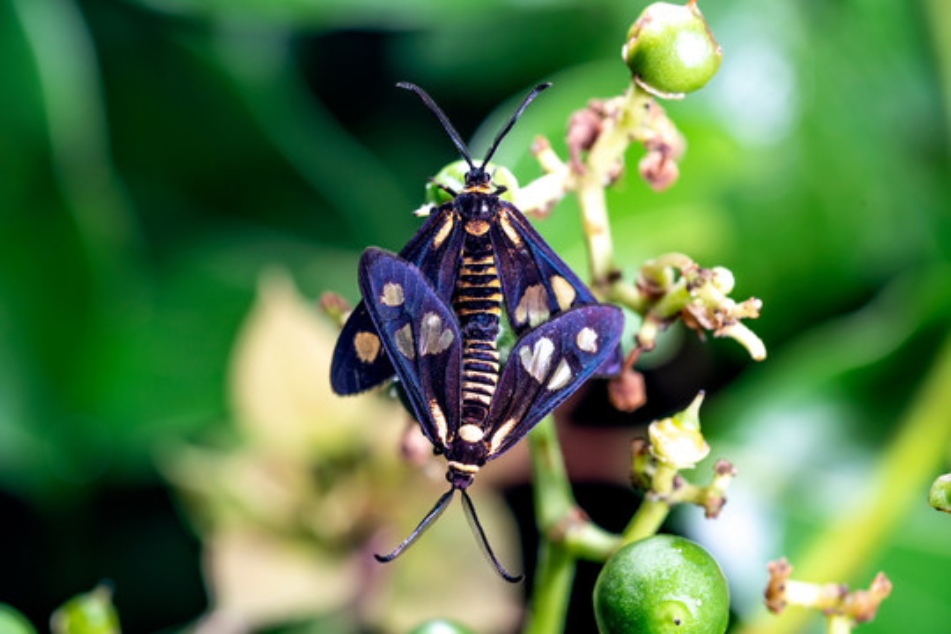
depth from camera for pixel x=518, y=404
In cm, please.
Around 12.8 cm.
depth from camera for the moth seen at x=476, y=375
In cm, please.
Around 12.9 cm.
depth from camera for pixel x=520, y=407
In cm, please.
Around 12.8 cm.
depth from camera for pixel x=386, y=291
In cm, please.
Around 13.1 cm.
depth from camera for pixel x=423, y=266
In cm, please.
Around 13.5 cm.
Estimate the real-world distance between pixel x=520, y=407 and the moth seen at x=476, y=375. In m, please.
Around 0.004 m.
